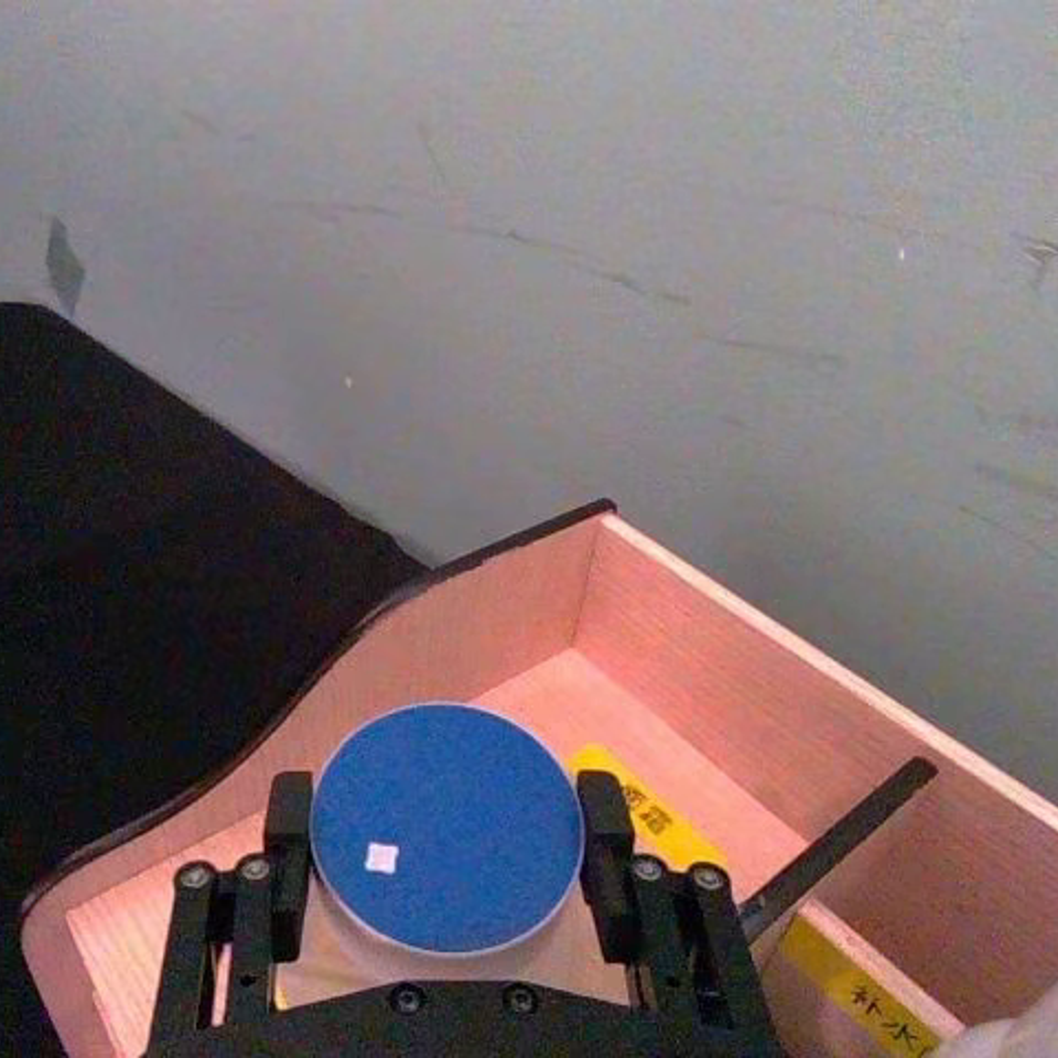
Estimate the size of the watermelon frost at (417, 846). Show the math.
Physical span ≈ 4.6 cm
Opposite edges: (320, 889), (569, 780)
Span in pixels = √((569 − 320)² + (889 − 780)²) = 272 px
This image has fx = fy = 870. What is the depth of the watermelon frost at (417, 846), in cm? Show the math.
Distance = focal length × physical span / span in pixels = 870 × 4.6 / 272 = 14.7 cm
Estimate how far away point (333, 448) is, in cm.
49.7
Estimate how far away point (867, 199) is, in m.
0.24
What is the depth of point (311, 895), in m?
0.14
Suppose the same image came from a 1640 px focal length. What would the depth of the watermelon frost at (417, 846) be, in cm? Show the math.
Distance = focal length × physical span / span in pixels = 1640 × 4.6 / 272 = 27.7 cm
